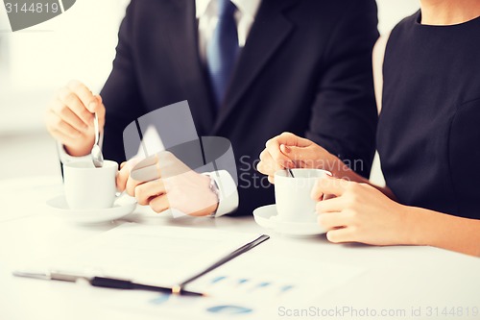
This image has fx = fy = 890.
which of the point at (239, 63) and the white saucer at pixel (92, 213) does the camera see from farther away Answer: The farther one is the point at (239, 63).
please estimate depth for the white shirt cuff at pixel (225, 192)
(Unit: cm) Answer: Its depth is about 142.1 cm.
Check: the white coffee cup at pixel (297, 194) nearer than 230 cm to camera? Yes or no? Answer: Yes.
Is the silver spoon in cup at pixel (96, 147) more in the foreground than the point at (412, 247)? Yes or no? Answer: No.
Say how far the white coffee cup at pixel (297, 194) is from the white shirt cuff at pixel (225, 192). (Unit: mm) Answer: Close to 181 mm.
